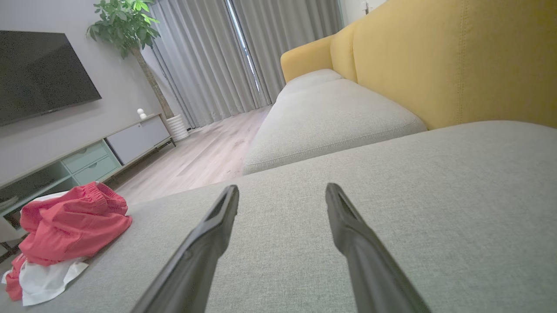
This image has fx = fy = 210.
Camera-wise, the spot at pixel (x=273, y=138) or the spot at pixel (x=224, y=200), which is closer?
spot at pixel (x=224, y=200)
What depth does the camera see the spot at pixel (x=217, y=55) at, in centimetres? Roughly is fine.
345
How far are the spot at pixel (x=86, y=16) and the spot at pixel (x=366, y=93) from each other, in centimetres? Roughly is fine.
349
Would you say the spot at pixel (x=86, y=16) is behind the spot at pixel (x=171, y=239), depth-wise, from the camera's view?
yes
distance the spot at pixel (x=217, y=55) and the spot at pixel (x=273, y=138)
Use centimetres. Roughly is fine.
342
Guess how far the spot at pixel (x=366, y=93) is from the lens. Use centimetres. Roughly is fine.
88
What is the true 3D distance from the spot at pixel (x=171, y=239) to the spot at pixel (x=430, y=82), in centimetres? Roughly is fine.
70
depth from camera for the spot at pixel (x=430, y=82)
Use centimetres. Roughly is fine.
55
